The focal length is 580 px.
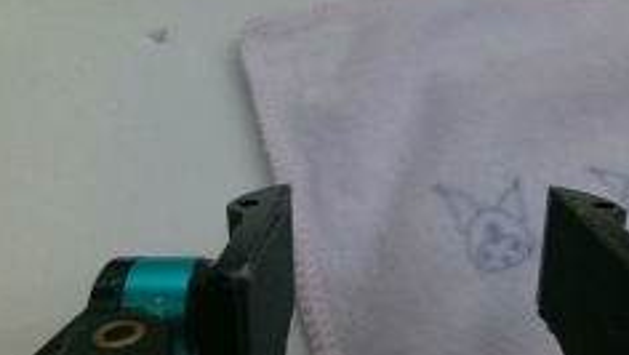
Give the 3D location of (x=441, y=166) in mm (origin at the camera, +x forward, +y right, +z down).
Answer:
(157, 35, -3)

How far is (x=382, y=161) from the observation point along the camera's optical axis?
15.6 cm

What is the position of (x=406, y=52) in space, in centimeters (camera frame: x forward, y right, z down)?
(18.6, 3.0, -4.0)

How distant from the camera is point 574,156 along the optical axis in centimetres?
16.4

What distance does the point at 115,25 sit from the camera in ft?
0.59

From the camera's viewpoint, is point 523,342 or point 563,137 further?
point 563,137

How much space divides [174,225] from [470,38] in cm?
11.7

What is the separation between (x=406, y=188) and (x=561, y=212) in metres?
0.06

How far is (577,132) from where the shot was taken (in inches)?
6.72

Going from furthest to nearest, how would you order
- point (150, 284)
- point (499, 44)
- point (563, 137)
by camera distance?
point (499, 44)
point (563, 137)
point (150, 284)

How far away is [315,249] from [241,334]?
0.222ft

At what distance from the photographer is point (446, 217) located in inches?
5.78

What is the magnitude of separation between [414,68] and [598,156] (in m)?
0.06

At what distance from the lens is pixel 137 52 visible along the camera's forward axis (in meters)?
0.17

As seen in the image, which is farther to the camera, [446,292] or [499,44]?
[499,44]

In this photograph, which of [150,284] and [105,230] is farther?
[105,230]

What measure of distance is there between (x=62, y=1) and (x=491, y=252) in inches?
5.80

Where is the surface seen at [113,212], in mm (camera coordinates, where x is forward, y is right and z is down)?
(139, -47, 8)

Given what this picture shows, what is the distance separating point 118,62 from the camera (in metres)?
0.17

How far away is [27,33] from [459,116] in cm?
12.7

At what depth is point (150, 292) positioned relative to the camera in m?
0.08

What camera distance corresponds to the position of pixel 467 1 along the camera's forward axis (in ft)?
0.68

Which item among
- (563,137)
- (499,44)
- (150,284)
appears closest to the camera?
(150,284)
